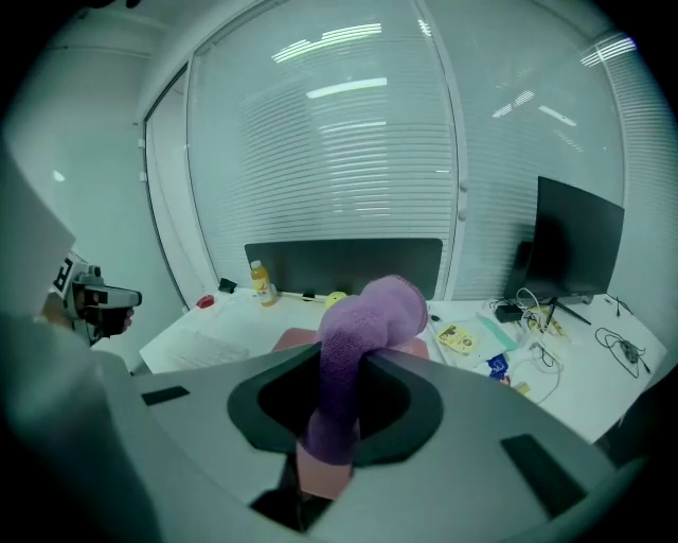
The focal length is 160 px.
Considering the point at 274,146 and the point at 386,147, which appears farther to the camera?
the point at 274,146

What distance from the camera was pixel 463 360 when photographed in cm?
28.5

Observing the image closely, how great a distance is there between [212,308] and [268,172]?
26.46 inches

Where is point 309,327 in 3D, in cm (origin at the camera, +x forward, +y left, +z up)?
(52.0, 10.0, -20.0)

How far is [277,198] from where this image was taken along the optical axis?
59.3 cm

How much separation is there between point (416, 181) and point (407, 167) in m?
0.056

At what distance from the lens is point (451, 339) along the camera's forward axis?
34.2 cm

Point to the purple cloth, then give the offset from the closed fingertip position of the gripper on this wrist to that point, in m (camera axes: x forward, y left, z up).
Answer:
(344,342), offset (-0.016, -0.010, 0.009)

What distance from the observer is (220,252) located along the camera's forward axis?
31.24 inches

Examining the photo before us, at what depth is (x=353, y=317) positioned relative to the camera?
9.6 centimetres

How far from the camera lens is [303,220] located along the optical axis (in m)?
0.602

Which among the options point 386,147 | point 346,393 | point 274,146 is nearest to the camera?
point 346,393

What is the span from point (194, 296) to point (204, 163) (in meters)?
1.400

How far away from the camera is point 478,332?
341 millimetres

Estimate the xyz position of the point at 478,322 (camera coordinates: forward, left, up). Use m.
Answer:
(0.386, -0.424, -0.167)

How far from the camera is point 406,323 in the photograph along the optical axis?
10.0cm

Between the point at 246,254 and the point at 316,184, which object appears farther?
the point at 246,254

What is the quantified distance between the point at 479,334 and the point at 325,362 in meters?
0.468
